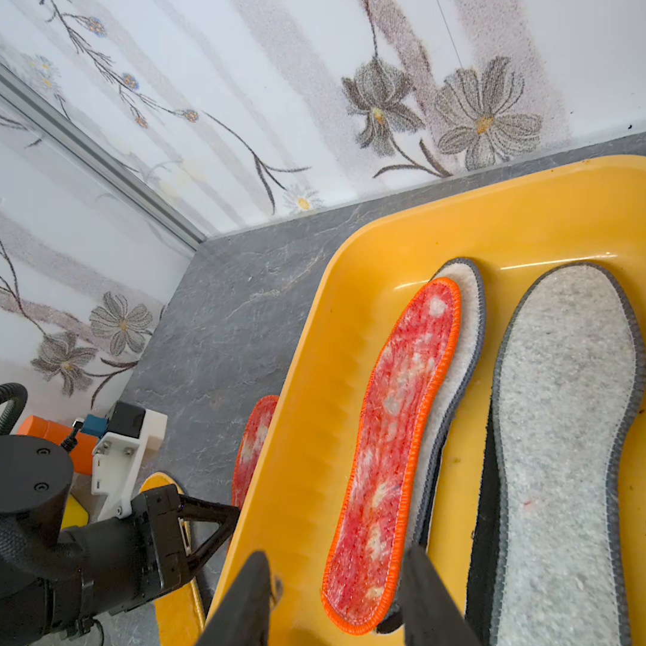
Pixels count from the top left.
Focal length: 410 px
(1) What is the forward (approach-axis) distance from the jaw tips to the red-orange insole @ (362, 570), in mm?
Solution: 106 mm
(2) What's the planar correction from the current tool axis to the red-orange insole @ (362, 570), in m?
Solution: right by 0.020 m, down by 0.142 m
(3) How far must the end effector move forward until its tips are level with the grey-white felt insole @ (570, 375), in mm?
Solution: 151 mm
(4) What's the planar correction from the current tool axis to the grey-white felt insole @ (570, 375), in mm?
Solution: right by 144 mm, down by 36 mm
